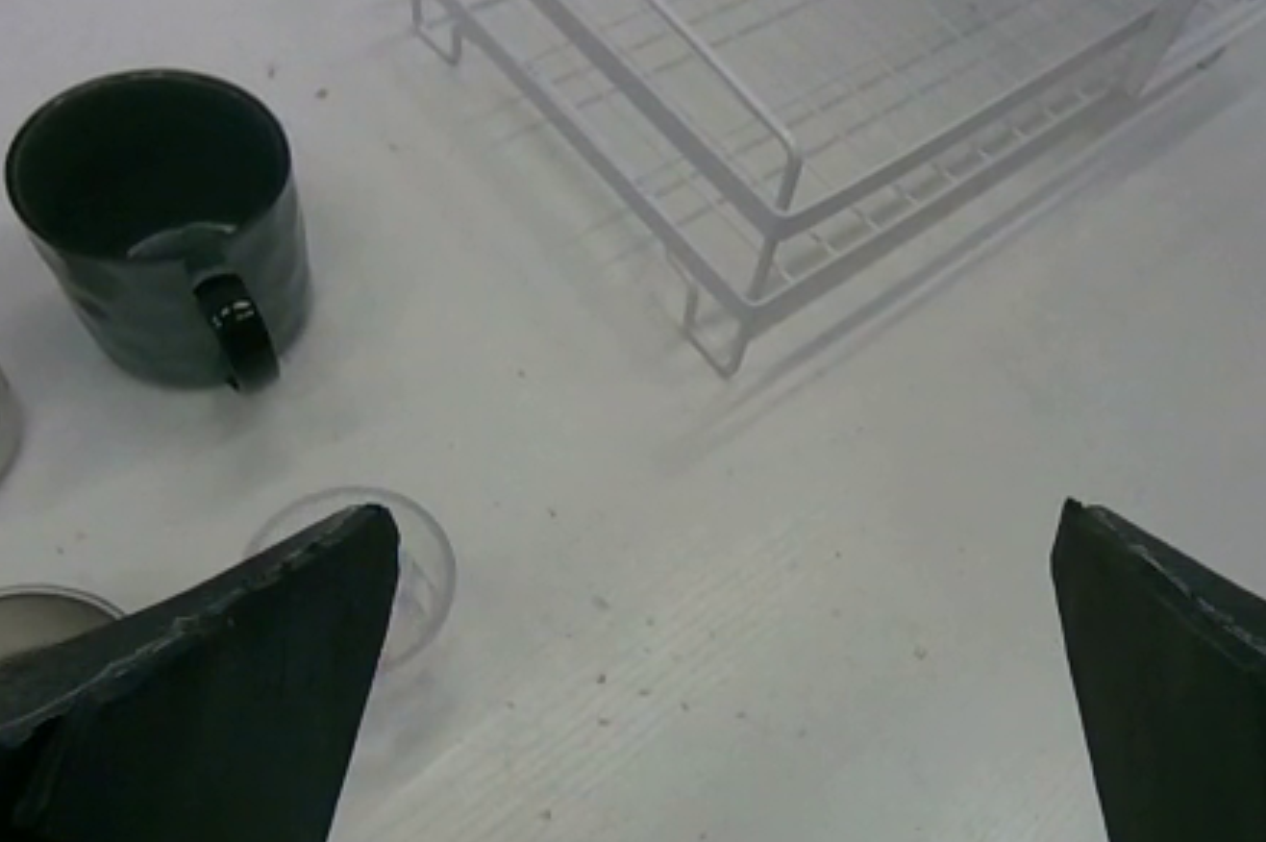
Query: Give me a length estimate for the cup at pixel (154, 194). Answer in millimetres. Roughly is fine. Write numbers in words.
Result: one hundred thirteen millimetres
